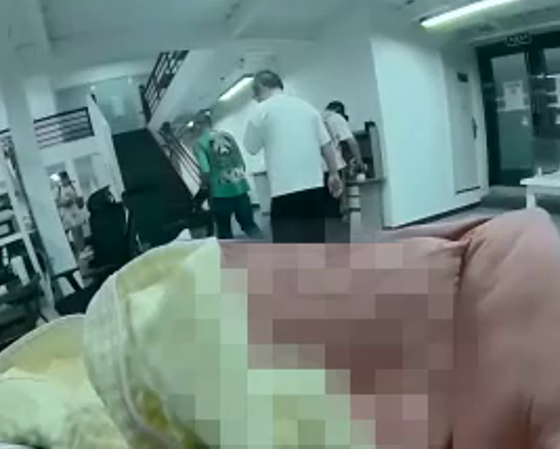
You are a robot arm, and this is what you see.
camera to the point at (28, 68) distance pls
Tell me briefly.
Relative to the camera, the point at (28, 68) sits at a depth of 2.655 m.
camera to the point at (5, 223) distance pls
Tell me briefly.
Relative to the camera, the point at (5, 223) sits at a depth of 2.362 m.
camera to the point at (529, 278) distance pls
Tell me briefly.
Relative to the camera, the point at (529, 278) sits at a depth of 0.333 m.
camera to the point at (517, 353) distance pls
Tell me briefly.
Relative to the camera, the point at (517, 353) sits at a depth of 0.297 m.
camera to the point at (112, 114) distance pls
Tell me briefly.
Relative to the camera, the point at (112, 114) sits at a depth of 3.918 m.
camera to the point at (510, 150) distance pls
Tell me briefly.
Relative to the camera, the point at (510, 150) sits at a depth of 4.388 m.
